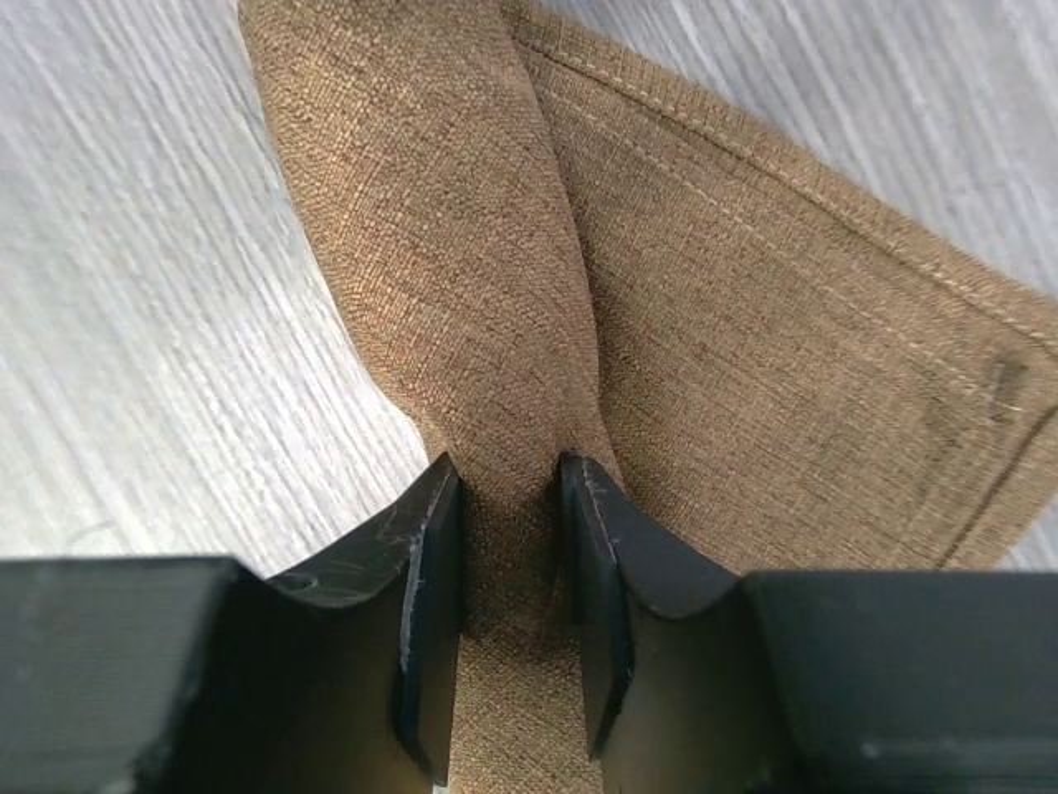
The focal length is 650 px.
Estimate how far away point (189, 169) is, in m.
0.16
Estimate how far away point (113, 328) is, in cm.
16.5
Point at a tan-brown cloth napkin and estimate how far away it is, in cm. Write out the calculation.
Position in the image: (574, 255)
Opposite edges: (396, 402), (951, 246)
Apparent span = √((951 − 396)² + (402 − 246)²) = 577 px
Physical span ≈ 12.9 cm
Depth = focal length × physical span / apparent span = 650 × 12.9 / 577 = 14.5 cm
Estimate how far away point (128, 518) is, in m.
0.17
